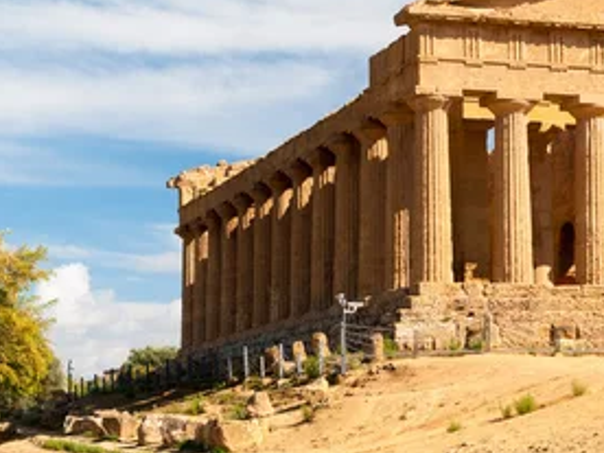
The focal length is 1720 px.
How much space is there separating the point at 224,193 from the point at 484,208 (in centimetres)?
2016

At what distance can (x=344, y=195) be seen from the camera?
55.1 m

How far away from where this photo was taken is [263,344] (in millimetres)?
55583

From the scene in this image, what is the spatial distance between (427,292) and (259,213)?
2532cm

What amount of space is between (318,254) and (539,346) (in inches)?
751

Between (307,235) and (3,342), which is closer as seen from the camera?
(3,342)

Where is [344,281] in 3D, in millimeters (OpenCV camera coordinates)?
(1349, 1731, 54642)

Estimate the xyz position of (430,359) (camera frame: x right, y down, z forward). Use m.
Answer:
(2.70, 2.83, 36.42)

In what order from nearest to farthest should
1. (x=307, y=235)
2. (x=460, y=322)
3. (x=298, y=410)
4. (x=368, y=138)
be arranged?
(x=298, y=410), (x=460, y=322), (x=368, y=138), (x=307, y=235)

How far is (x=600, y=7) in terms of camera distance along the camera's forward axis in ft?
158

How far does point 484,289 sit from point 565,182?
43.8 feet

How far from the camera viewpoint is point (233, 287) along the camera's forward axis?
7330cm

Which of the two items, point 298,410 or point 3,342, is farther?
point 3,342

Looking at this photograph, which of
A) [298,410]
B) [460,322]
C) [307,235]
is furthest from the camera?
[307,235]

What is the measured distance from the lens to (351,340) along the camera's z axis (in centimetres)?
4371

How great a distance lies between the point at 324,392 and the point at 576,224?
1627 centimetres

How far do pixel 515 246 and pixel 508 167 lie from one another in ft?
7.47

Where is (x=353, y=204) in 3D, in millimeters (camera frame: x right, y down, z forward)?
(1635, -697, 54952)

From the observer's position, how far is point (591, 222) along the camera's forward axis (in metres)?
48.0

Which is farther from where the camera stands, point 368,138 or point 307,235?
point 307,235

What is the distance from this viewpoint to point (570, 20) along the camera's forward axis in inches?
1877

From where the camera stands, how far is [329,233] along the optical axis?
5812 centimetres

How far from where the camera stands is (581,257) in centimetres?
4815
